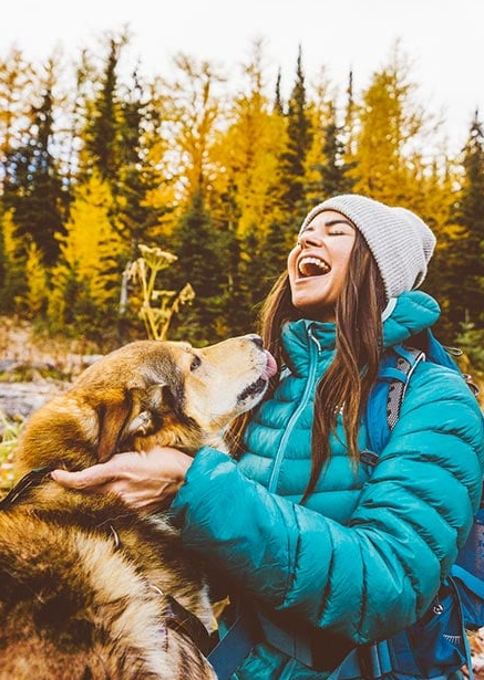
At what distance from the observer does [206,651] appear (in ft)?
5.34

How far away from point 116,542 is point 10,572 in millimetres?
324

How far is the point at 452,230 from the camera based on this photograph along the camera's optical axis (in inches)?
692

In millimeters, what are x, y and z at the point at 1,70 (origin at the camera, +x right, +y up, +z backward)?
(-9826, 11059, -20423)

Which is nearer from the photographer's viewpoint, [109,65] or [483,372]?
[483,372]

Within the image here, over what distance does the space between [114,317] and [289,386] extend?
41.8ft

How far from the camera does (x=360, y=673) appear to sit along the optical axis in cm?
145

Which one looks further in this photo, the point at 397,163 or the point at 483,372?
the point at 397,163

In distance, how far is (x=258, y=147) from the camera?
2106cm

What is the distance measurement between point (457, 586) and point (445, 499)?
39 centimetres

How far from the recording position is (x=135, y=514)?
1636 mm

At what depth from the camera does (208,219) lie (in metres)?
15.0

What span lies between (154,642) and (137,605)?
0.34 ft

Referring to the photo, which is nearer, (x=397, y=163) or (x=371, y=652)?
(x=371, y=652)

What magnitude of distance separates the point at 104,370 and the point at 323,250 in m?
0.97

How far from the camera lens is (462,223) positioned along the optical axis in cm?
1777

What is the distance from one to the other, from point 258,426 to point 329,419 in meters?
0.45

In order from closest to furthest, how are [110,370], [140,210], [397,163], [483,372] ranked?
[110,370] < [483,372] < [140,210] < [397,163]

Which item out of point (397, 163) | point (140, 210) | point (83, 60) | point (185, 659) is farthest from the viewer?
point (83, 60)

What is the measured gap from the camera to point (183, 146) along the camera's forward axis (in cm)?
1949

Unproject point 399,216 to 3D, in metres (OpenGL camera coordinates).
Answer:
(0.63, 0.50, -2.10)

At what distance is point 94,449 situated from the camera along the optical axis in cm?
166

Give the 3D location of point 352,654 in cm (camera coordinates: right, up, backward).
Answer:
(30, -85, -144)
